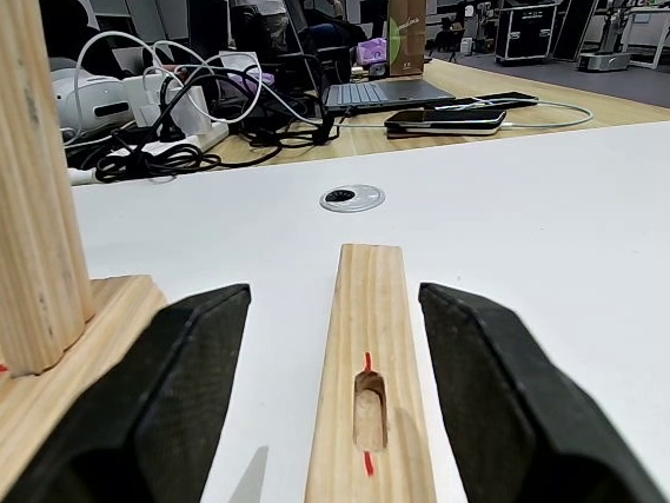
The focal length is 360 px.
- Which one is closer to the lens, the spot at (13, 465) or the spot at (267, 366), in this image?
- the spot at (13, 465)
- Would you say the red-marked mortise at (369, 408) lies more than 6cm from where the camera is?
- yes
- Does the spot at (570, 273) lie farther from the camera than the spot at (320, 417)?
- yes
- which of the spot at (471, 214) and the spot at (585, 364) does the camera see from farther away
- the spot at (471, 214)
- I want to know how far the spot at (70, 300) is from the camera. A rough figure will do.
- 15cm
